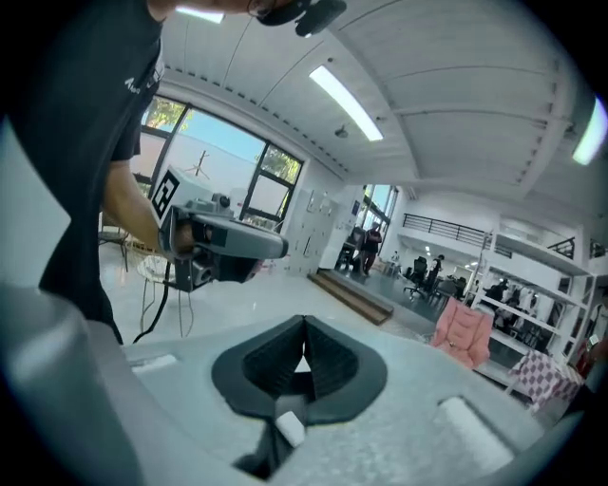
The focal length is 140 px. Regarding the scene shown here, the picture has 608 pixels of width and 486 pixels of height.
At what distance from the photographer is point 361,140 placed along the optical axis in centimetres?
225.7

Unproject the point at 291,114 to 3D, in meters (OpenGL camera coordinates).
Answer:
(-0.253, 2.327, -2.061)

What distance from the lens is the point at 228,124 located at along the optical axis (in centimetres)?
211.4

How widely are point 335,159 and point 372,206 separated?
2912 millimetres

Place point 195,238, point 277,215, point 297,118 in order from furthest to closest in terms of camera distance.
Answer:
point 277,215, point 297,118, point 195,238

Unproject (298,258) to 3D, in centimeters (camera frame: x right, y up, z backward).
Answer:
(-13.8, -33.0, -303.0)

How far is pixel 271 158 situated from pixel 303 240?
6.329ft

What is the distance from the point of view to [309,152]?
2.90 m

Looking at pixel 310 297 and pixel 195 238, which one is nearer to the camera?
pixel 195 238

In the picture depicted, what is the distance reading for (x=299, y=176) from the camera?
322.2cm

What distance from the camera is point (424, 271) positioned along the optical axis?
3.60m

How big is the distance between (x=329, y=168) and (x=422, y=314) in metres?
3.88

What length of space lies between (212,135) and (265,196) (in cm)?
165.5

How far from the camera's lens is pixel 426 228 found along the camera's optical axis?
5948 mm

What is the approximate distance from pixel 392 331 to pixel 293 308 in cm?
163.4

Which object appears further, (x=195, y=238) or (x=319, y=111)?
(x=319, y=111)

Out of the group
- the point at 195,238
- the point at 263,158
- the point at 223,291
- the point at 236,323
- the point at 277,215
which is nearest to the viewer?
the point at 195,238

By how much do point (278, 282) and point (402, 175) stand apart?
3300 mm

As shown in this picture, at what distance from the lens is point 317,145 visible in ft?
9.51

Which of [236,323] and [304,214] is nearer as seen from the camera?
[236,323]

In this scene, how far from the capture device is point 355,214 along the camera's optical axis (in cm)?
463.9

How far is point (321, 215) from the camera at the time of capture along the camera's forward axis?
10.153 feet

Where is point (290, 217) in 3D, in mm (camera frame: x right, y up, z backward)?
(-333, 564, -3132)
